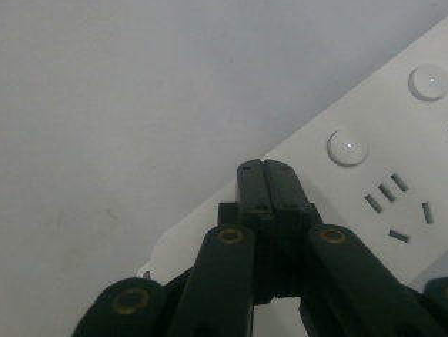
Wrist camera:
the depth at the power strip at column 408, row 159?
Answer: 11.7 centimeters
Estimate depth: the round switch button at column 345, row 147.
Answer: 11.8 centimeters
Looking at the picture, what's the actual width of the round switch button at column 345, row 147?
Answer: 1.4 centimeters
